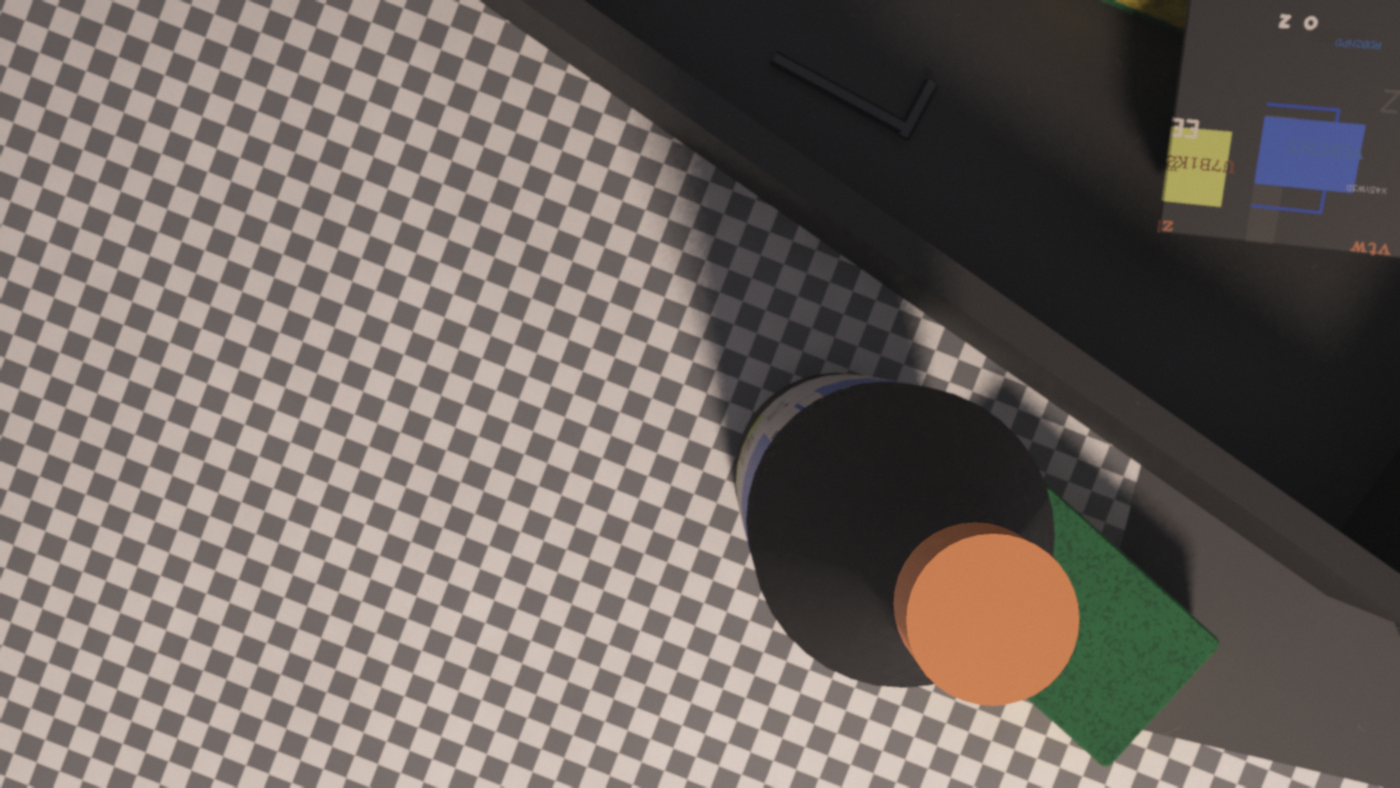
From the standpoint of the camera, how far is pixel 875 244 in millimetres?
485

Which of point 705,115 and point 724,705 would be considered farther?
point 724,705

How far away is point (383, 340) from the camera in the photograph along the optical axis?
0.561 metres

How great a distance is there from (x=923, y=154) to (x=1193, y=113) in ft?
0.326

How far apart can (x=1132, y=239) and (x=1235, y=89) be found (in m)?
0.080

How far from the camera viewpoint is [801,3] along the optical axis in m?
0.554

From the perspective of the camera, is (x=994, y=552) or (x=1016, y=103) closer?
(x=994, y=552)

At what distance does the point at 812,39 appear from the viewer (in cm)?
55.4

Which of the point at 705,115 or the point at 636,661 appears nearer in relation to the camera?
the point at 705,115

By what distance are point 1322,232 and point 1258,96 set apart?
0.050 m

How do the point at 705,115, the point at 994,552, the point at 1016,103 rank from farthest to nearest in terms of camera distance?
the point at 1016,103
the point at 705,115
the point at 994,552

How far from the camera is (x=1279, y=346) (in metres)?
0.558

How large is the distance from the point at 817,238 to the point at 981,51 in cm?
9.1

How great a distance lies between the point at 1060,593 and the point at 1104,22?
350mm

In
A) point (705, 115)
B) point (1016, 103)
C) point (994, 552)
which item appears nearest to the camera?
point (994, 552)

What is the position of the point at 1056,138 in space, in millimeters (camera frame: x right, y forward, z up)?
(131, 555, 94)

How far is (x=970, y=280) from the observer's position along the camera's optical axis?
485 millimetres

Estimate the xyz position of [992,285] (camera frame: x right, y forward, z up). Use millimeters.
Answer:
(108, 557, 40)

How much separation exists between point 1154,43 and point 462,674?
347 millimetres

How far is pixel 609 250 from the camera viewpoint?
0.560m

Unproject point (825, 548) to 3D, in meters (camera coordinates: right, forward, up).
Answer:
(0.028, 0.341, -0.035)

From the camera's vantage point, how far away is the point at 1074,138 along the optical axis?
1.822ft

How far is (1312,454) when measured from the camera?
0.559 meters
